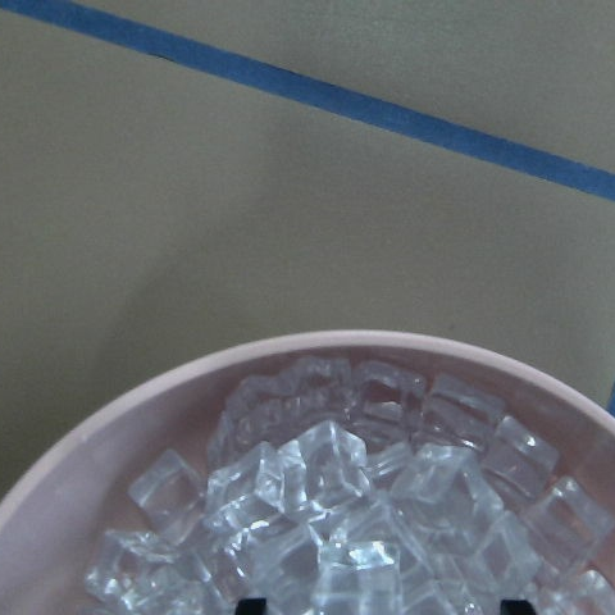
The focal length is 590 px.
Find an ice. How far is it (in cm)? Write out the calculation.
Pixel: (519, 461)
Endpoints: (489, 446), (544, 486)
Apparent span = √((544 - 489)² + (486 - 446)²) = 68 px
Actual span ≈ 2.1 cm
Distance from the camera = focal length × actual span / apparent span = 590 × 2.1 / 68 = 18.2 cm
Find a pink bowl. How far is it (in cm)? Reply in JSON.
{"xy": [24, 564], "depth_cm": 15.7}
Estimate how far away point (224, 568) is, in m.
0.183
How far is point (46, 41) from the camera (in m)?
0.219
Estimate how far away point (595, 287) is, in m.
0.237
